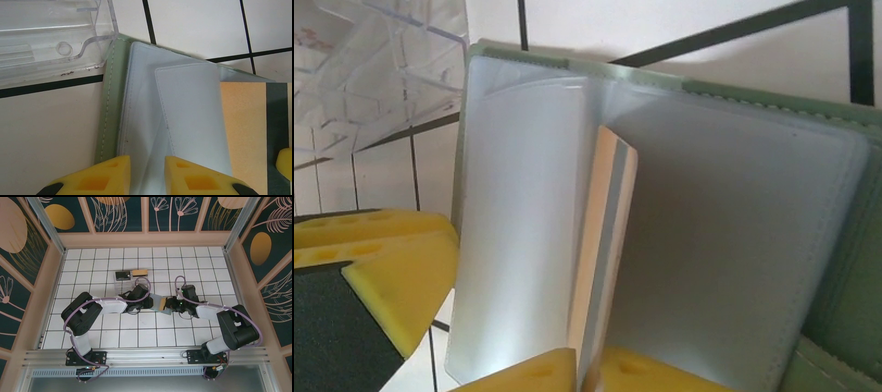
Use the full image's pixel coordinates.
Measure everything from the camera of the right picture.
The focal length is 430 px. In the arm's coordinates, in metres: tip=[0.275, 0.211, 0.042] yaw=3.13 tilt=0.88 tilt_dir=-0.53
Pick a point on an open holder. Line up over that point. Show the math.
Open holder: pixel (855, 381)
Spot straight below the gripper: (654, 340)
Offset right in the image ≈ 0.044 m
Offset up in the image ≈ 0.003 m
Image right, in the arm's axes = (cos(yaw), sin(yaw)) = (cos(3.13), sin(3.13)) = (-1.000, 0.012)
Image up, in the arm's axes = (-sin(yaw), cos(yaw)) = (-0.012, -1.000)
Move = offset right * image right + offset up * image up = 0.044 * (-1.000, 0.012) + 0.003 * (-0.012, -1.000) = (-0.044, -0.002) m
Goal = tip + move = (0.275, 0.211) + (-0.044, -0.002) = (0.231, 0.209) m
Length of the move = sqrt((-0.044)^2 + (-0.002)^2) = 0.044 m
Already lined up (within 0.02 m)? 0.044 >= 0.02, so no
